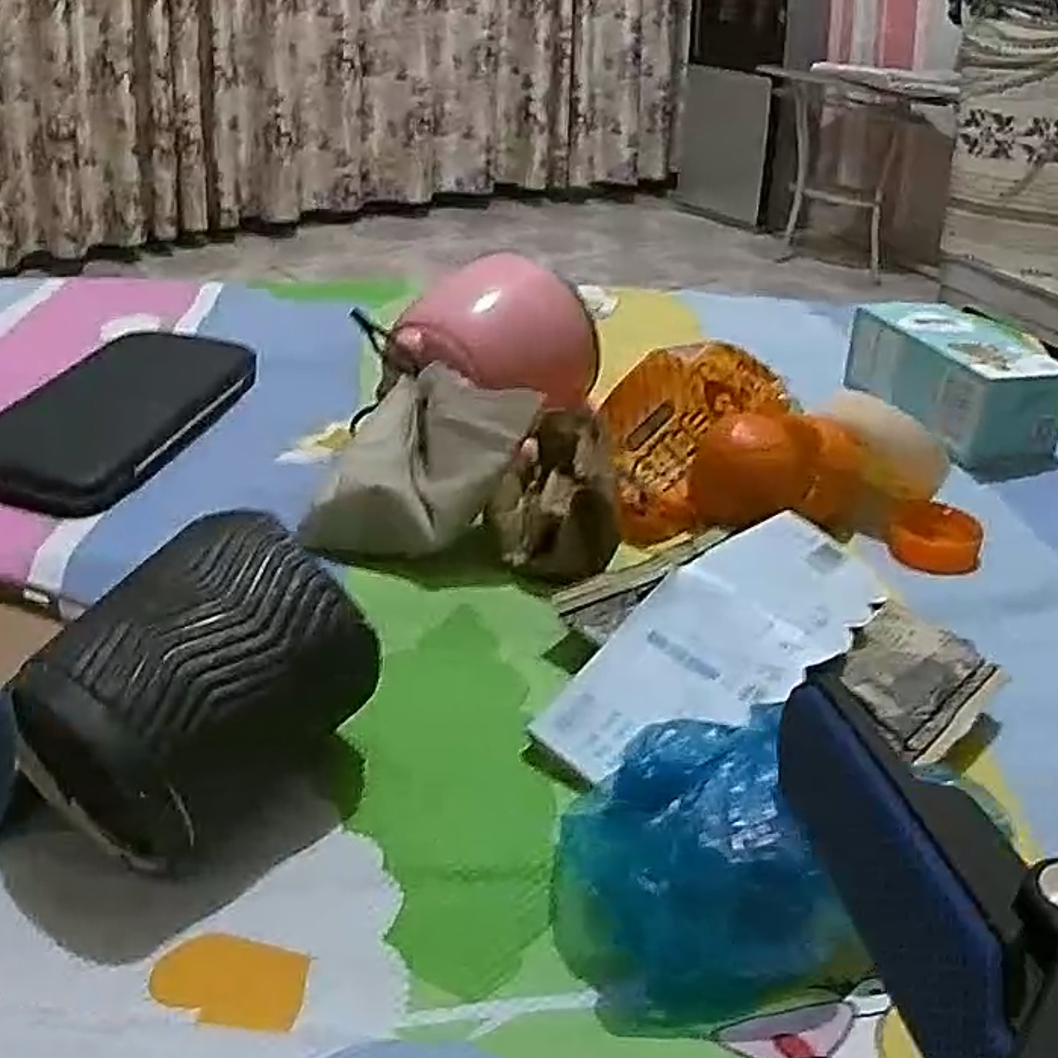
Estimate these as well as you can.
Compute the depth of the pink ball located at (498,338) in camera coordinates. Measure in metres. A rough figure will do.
0.36 m

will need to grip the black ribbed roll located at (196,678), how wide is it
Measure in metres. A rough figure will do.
0.05 m

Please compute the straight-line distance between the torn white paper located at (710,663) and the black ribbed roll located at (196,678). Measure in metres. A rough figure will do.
0.14 m

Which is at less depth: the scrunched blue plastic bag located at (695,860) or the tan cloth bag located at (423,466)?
The scrunched blue plastic bag

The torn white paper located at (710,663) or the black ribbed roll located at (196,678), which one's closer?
The black ribbed roll

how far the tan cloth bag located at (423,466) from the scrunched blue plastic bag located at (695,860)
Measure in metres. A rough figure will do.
0.18 m

